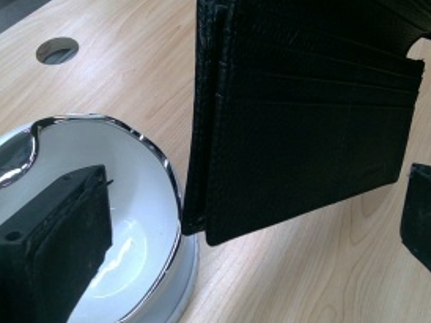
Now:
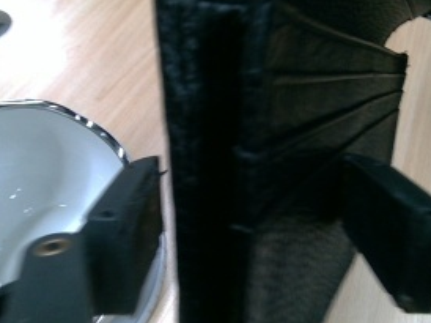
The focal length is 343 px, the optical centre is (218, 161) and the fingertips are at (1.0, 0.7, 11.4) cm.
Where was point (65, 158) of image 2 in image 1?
[117, 167]
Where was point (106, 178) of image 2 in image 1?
[149, 187]
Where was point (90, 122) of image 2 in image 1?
[141, 136]
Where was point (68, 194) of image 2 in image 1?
[118, 199]
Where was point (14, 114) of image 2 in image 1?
[82, 126]
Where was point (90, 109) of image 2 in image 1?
[140, 126]
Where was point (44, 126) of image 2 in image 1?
[103, 138]
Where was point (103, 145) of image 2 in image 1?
[150, 157]
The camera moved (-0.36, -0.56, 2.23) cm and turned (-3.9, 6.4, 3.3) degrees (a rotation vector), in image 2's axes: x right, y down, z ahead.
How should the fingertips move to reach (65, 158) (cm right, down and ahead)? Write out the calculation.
Same point in image 1: (117, 167)
Lens distortion: small
With the camera's turn undone = (117, 167) rotated by (3.9, -6.4, -3.3) degrees = (74, 151)
Parallax in x = 74 − 65 = 9 px, too small to triangulate
Depth ≈ 21.7 cm
Right of the camera = (x − centre x) × depth / focal length = (65 − 218) × 21.7 / 343 = -9.7 cm
Down from the camera = (y − centre y) × depth / focal length = (158 − 161) × 21.7 / 343 = -0.2 cm
From the fingertips = (right, down, depth) − fingertips = (-9.7, -0.2, 21.7) − (1.0, 0.7, 11.4) = (-10.7, -0.9, 10.3) cm
Is that point where the fingertips would close? no
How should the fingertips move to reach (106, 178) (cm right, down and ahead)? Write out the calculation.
Same point in image 1: (149, 187)
Lens distortion: small
With the camera's turn undone = (149, 187) rotated by (3.9, -6.4, -3.3) degrees = (109, 169)
Parallax in y = 169 − 178 = -9 px, too small to triangulate
Depth ≈ 21.5 cm
Right of the camera = (x − centre x) × depth / focal length = (106 − 218) × 21.5 / 343 = -7.0 cm
Down from the camera = (y − centre y) × depth / focal length = (178 − 161) × 21.5 / 343 = 1.1 cm
From the fingertips = (right, down, depth) − fingertips = (-7.0, 1.1, 21.5) − (1.0, 0.7, 11.4) = (-8.0, 0.4, 10.1) cm
Is that point where the fingertips would close? no
